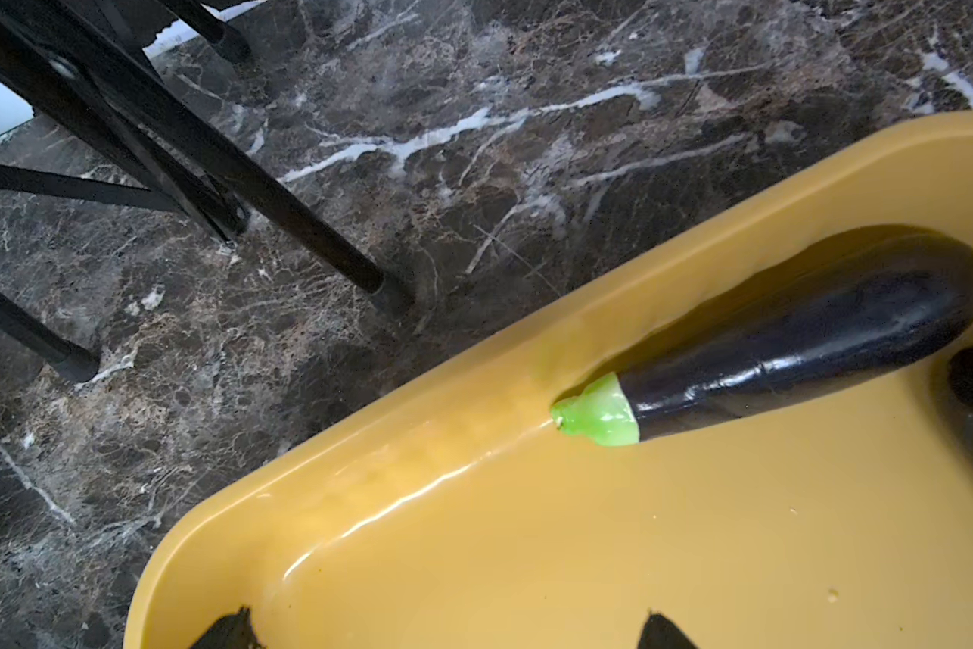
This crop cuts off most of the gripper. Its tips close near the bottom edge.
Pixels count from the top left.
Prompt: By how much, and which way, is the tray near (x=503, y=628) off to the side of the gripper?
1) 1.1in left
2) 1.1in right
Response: 2

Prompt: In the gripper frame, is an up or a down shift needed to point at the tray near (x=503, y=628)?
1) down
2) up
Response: 1

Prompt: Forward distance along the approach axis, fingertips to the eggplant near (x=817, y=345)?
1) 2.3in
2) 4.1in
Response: 2

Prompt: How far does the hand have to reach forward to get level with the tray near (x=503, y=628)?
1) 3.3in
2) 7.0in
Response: 1

